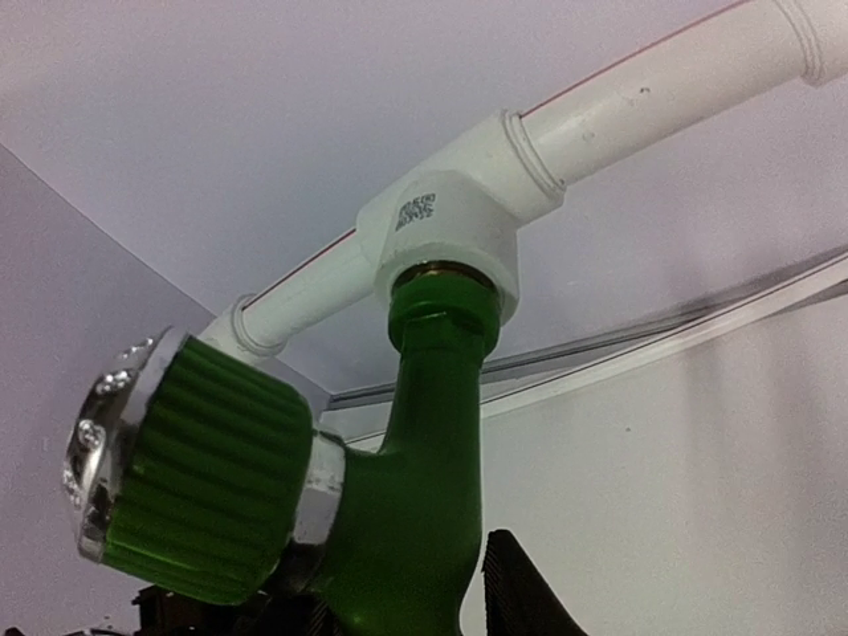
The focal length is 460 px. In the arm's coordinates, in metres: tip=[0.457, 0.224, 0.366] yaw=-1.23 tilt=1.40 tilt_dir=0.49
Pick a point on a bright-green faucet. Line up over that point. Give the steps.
Bright-green faucet: pixel (424, 439)
Where the gripper would land: (424, 547)
Error right in the picture ≈ 0.018 m
Error up in the picture ≈ 0.011 m
Picture right, in the arm's axes = (cos(yaw), sin(yaw)) = (cos(-1.23), sin(-1.23)) = (0.334, -0.942)
Picture up, in the arm's axes = (-sin(yaw), cos(yaw)) = (0.942, 0.334)
Move = error right · picture right + error up · picture up = 0.018 · (0.334, -0.942) + 0.011 · (0.942, 0.334) = (0.016, -0.013) m
Target = tip + move = (0.457, 0.224) + (0.016, -0.013) = (0.473, 0.211) m
Length of the move = √(0.016² + (-0.013)²) = 0.021 m
Already lined up (within 0.02 m)? 0.021 ≥ 0.02, so no
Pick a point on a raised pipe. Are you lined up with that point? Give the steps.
Raised pipe: pixel (637, 100)
Where the gripper would land: (424, 547)
Error right in the picture ≈ 0.093 m
Error up in the picture ≈ 0.067 m
Picture right, in the arm's axes = (cos(yaw), sin(yaw)) = (cos(-1.23), sin(-1.23)) = (0.334, -0.942)
Picture up, in the arm's axes = (-sin(yaw), cos(yaw)) = (0.942, 0.334)
Move = error right · picture right + error up · picture up = 0.093 · (0.334, -0.942) + 0.067 · (0.942, 0.334) = (0.094, -0.065) m
Target = tip + move = (0.457, 0.224) + (0.094, -0.065) = (0.551, 0.159) m
Length of the move = √(0.094² + (-0.065)²) = 0.114 m
Lined up (within 0.02 m)? 0.114 ≥ 0.02, so no
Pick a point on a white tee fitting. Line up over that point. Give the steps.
White tee fitting: pixel (444, 220)
Where the gripper would land: (424, 547)
Error right in the picture ≈ 0.035 m
Error up in the picture ≈ 0.059 m
Picture right, in the arm's axes = (cos(yaw), sin(yaw)) = (cos(-1.23), sin(-1.23)) = (0.334, -0.942)
Picture up, in the arm's axes = (-sin(yaw), cos(yaw)) = (0.942, 0.334)
Move = error right · picture right + error up · picture up = 0.035 · (0.334, -0.942) + 0.059 · (0.942, 0.334) = (0.067, -0.013) m
Target = tip + move = (0.457, 0.224) + (0.067, -0.013) = (0.524, 0.211) m
Length of the move = √(0.067² + (-0.013)²) = 0.068 m
Already lined up (within 0.02 m)? 0.068 ≥ 0.02, so no
